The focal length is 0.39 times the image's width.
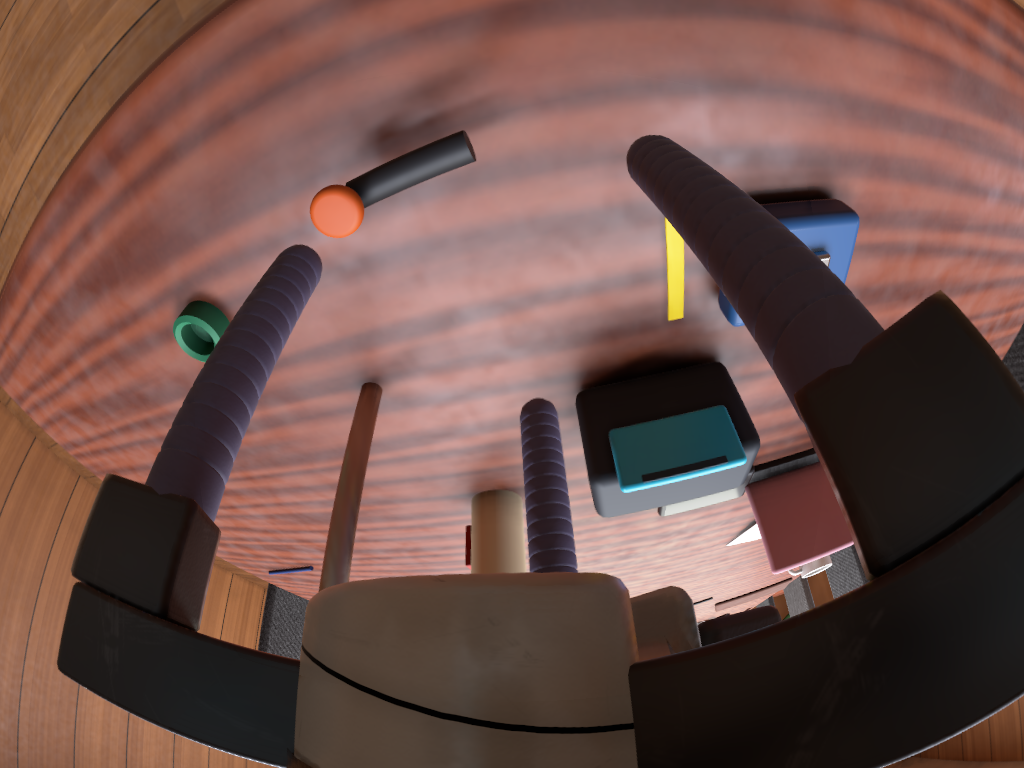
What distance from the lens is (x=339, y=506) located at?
23.4cm

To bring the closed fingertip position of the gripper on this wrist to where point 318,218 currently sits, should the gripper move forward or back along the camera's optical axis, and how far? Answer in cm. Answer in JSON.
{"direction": "forward", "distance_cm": 2.1}

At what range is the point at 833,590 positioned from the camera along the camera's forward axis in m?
1.86

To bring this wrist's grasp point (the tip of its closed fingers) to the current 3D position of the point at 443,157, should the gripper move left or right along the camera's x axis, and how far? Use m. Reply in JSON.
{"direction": "left", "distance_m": 0.023}

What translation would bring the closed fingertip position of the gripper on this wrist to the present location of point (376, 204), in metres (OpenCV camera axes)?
(-0.070, -0.066, 0.067)

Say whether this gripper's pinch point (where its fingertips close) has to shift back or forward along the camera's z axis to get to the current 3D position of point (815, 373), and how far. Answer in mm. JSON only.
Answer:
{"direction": "back", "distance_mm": 99}

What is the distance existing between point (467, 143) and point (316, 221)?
0.08 metres

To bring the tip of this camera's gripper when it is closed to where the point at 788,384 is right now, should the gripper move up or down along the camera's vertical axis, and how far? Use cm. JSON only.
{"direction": "down", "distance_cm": 3.5}

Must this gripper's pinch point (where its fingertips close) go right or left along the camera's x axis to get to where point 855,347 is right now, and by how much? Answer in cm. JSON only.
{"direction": "right", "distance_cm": 4.5}

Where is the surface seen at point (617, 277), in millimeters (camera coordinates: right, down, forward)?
(67, -68, 247)

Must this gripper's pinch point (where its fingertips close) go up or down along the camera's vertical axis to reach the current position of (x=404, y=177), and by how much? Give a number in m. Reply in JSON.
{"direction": "up", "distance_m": 0.056}

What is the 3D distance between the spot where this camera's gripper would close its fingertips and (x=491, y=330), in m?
0.14

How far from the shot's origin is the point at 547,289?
0.828ft

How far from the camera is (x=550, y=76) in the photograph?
15.6 cm

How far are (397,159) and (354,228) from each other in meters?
0.04

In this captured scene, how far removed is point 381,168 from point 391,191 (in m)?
0.01

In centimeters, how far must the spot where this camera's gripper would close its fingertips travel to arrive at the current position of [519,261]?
10.8

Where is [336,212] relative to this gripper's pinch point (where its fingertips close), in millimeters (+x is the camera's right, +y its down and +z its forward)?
(-71, -41, 20)

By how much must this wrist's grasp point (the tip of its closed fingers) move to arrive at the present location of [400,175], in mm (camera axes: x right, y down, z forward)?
(-42, -57, 20)

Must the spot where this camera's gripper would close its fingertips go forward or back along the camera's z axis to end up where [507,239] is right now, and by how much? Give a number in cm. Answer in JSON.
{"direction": "forward", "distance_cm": 8.9}
